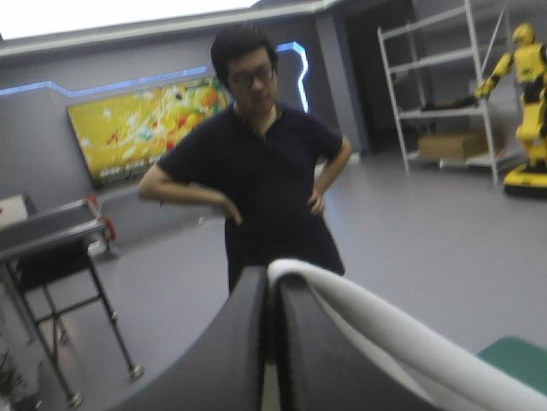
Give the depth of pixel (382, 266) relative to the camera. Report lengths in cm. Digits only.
301.2
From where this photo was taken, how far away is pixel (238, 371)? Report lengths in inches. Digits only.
2.7
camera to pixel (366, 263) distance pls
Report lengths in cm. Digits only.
312.9
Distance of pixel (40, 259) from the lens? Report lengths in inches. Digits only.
90.5
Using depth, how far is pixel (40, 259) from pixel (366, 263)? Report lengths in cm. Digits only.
212.2
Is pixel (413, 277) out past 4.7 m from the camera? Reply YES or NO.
NO.
